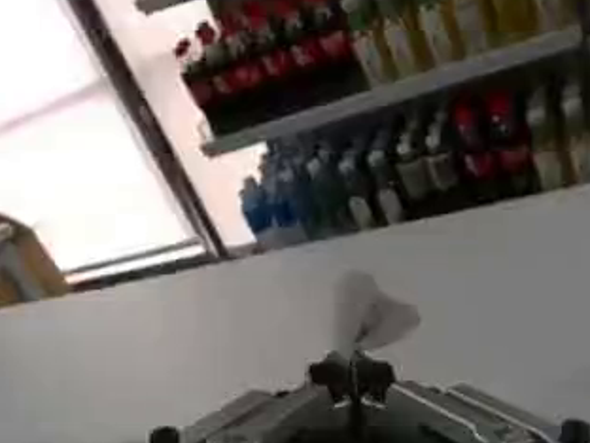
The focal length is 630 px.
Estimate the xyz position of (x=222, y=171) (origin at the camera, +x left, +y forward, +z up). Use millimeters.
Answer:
(270, 2396, 186)

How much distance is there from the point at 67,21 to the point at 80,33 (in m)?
0.087

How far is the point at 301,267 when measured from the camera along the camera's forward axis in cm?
61.1

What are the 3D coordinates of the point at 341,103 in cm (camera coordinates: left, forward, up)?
(-10.1, 134.7, 25.1)

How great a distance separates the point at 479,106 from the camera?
131.5cm

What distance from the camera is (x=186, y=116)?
2.347 meters

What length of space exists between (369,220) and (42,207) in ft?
6.330

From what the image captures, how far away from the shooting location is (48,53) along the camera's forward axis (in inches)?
95.64

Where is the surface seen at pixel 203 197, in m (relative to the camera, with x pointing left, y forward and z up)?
(0.357, 2.506, 0.091)

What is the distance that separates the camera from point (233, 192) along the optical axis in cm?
242.9

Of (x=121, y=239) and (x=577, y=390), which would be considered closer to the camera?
(x=577, y=390)

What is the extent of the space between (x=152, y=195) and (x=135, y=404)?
84.47 inches

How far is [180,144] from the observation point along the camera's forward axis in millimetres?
2424

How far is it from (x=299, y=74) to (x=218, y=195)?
3.748 ft

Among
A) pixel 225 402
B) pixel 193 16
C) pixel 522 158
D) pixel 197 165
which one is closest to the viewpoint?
pixel 225 402

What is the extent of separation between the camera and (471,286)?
46.0 cm

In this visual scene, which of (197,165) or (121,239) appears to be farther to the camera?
(121,239)

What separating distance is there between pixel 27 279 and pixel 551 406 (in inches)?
54.84

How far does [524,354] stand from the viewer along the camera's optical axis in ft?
1.231

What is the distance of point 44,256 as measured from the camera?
2.867 metres

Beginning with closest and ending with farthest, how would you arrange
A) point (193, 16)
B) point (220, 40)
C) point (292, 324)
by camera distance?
point (292, 324) < point (220, 40) < point (193, 16)

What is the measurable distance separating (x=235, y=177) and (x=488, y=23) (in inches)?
53.26

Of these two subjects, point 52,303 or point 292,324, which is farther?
point 52,303
